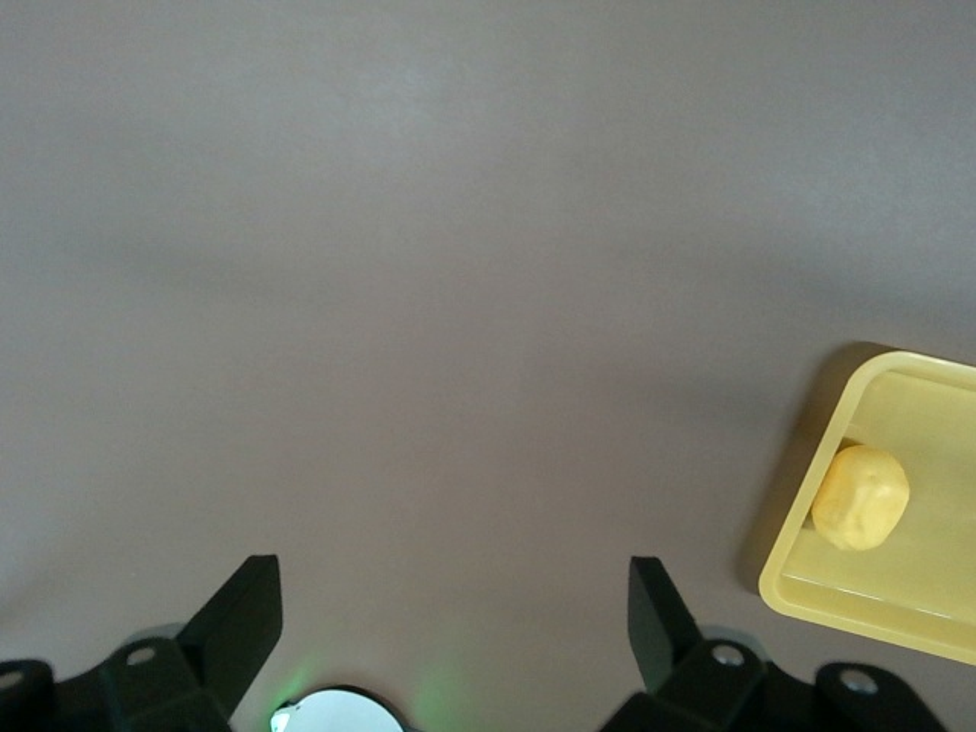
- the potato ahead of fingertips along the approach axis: 30.3 cm
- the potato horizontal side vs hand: right
